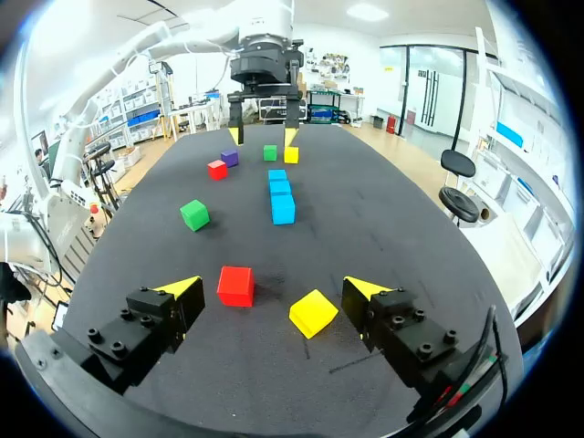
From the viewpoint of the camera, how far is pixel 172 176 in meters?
0.404

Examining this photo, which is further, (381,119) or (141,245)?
(381,119)

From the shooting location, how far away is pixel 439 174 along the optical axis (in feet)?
7.185

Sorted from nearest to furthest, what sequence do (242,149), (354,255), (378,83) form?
(354,255), (242,149), (378,83)

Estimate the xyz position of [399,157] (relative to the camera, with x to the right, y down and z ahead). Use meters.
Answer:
(1.917, -0.883, 2.572)

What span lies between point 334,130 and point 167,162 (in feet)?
1.979

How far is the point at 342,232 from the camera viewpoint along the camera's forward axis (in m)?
0.261

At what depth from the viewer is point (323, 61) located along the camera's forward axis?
3342mm

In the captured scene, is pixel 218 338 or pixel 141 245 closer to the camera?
pixel 218 338

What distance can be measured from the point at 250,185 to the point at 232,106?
0.514ft

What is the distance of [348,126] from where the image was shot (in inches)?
153.36

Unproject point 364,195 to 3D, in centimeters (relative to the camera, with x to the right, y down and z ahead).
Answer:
(15.8, -3.1, 33.3)

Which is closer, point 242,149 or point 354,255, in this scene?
point 354,255

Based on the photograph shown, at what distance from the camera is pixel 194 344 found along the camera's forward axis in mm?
140

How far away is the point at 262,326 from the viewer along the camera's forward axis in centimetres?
16.2

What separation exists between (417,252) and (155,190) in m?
0.502

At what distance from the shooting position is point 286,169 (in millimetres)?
413

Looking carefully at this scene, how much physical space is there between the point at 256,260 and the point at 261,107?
3717 millimetres

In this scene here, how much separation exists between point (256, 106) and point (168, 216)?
394.6 cm

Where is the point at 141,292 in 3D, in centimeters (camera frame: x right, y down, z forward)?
(-5.8, 3.4, 6.1)

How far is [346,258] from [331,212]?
9.3cm

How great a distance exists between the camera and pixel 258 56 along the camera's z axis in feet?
0.735

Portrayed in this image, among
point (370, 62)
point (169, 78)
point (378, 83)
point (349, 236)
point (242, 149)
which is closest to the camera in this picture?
point (349, 236)
